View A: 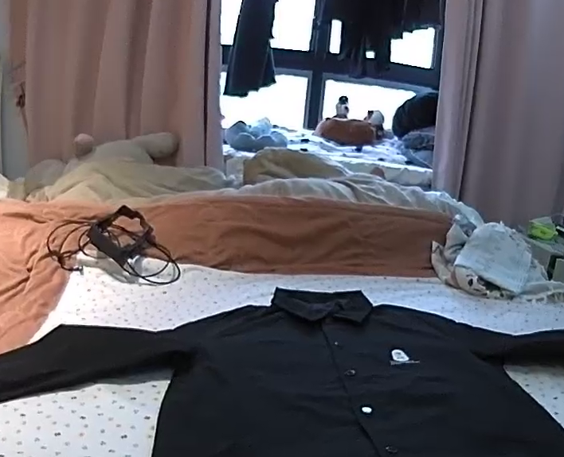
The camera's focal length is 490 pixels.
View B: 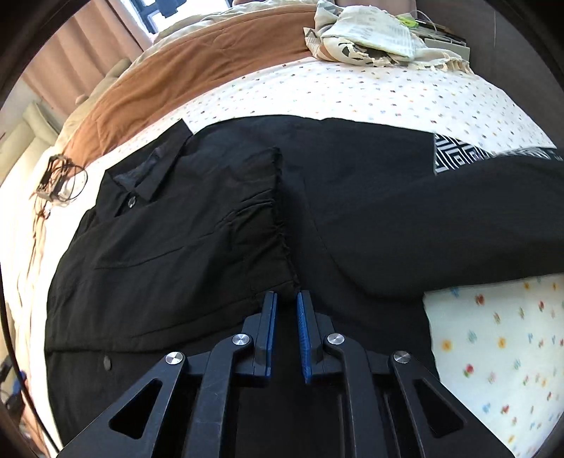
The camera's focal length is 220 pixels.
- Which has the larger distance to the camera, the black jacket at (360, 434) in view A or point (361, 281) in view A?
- point (361, 281) in view A
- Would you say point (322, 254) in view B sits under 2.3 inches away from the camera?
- no
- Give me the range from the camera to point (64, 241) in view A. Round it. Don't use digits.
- forty-two inches
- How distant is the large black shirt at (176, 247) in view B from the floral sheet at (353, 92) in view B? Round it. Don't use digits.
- eleven inches
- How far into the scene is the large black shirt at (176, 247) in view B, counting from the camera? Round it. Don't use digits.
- six inches
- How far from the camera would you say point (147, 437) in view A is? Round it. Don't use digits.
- twenty-one inches
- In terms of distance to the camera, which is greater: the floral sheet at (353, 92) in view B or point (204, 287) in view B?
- the floral sheet at (353, 92) in view B
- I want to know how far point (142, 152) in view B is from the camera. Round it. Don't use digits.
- eleven inches
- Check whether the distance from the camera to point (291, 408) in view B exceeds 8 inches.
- no
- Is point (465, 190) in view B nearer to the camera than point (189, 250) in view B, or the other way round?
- point (465, 190) in view B
